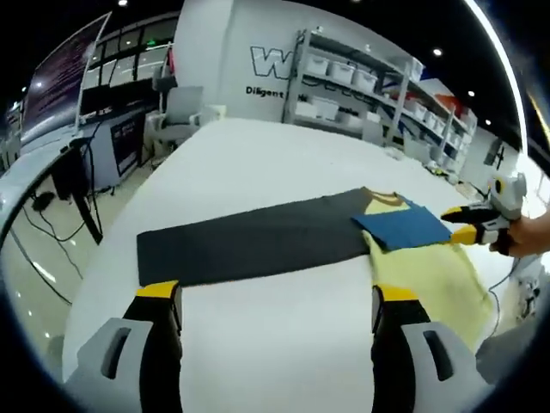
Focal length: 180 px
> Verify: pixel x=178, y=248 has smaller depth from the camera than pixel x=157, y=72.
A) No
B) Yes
B
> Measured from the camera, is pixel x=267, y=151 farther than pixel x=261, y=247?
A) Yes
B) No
A
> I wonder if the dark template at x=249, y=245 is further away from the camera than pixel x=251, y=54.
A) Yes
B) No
B
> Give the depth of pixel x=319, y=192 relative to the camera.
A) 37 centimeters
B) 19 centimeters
A
